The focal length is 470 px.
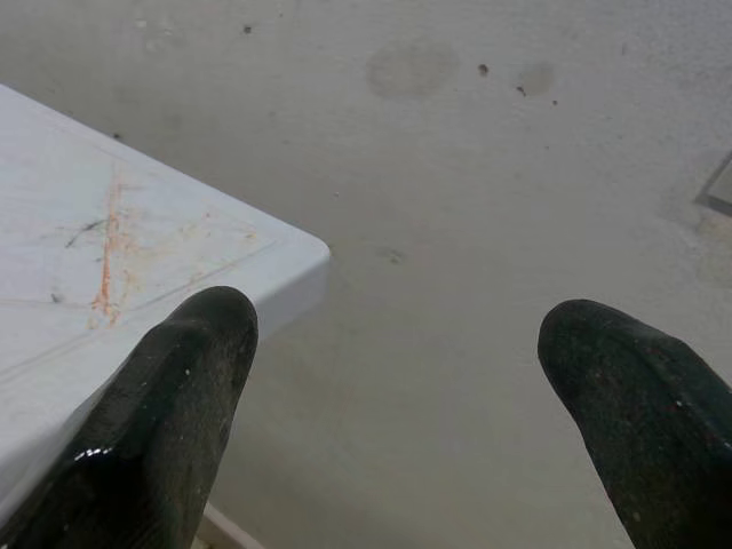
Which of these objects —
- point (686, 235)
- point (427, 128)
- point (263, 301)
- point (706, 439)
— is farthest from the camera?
point (427, 128)

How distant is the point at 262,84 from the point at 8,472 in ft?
1.313

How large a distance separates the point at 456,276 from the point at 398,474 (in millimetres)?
275

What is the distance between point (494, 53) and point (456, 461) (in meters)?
0.411

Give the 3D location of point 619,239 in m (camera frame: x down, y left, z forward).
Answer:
(-0.028, -0.198, 0.361)

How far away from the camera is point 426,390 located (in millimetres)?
498

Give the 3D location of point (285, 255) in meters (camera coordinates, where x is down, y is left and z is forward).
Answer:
(-0.014, 0.061, 0.334)

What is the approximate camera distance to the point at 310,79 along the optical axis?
43.8 centimetres

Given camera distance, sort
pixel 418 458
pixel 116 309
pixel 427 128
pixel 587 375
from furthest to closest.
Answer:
pixel 418 458
pixel 427 128
pixel 116 309
pixel 587 375

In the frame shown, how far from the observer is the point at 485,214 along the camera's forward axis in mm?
405

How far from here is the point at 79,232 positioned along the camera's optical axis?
0.292m

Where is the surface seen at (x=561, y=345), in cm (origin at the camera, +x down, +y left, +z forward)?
(1.5, -4.0, 9.5)

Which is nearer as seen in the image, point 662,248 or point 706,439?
point 706,439

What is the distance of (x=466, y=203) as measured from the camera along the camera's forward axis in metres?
0.410

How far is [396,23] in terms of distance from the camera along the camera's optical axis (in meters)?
0.385

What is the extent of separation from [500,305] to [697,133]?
0.654 feet

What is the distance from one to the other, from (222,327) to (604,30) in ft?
1.172

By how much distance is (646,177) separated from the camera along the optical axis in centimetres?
33.9

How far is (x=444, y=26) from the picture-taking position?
0.369 metres

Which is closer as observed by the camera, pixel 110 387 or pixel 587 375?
pixel 110 387

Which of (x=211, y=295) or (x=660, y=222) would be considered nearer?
(x=211, y=295)

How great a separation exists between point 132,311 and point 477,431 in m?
0.370

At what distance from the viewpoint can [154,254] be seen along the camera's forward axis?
29.2 cm
